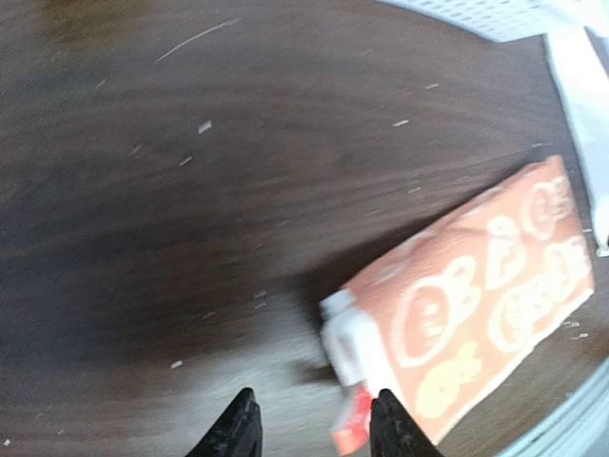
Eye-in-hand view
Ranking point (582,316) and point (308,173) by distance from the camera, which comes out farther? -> Point (582,316) is further.
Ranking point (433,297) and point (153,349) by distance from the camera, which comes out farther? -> Point (433,297) is further.
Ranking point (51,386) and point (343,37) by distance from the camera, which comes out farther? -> Point (343,37) is further.
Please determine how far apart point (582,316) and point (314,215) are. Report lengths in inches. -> Straight line: 12.6 in.
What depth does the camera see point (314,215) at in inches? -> Point (314,215) sits about 6.9 in away.
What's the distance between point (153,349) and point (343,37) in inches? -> 8.8 in
